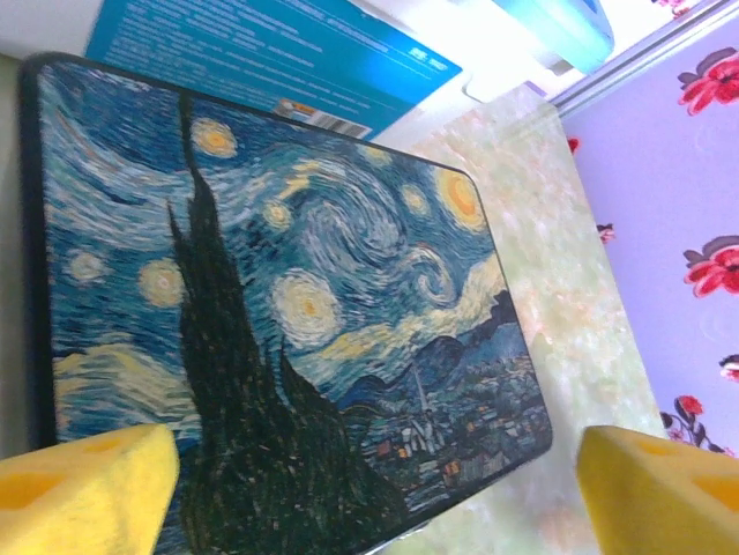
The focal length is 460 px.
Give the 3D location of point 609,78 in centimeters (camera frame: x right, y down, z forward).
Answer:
(40.4, -33.5, 75.8)

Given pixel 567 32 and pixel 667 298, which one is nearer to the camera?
pixel 567 32

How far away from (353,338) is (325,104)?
0.542 ft

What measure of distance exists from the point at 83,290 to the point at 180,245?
0.033 metres

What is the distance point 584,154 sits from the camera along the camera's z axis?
2.629ft

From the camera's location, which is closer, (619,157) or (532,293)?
(532,293)

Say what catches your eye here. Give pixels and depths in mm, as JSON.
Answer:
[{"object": "box lid", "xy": [300, 301], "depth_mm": 174}]

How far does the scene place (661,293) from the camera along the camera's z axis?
2.285 feet

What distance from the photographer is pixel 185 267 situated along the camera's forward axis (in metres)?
0.147

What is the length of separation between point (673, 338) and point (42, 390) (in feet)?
2.579

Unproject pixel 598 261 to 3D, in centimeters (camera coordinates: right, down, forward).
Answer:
(33.8, -2.3, 66.6)

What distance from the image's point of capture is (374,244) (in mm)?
212

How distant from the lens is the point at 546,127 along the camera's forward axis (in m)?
0.712

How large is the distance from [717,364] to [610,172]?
338mm

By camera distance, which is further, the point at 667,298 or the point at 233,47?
the point at 667,298

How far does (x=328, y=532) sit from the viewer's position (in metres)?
0.149

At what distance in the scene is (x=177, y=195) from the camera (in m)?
0.154

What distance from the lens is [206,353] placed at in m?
0.142
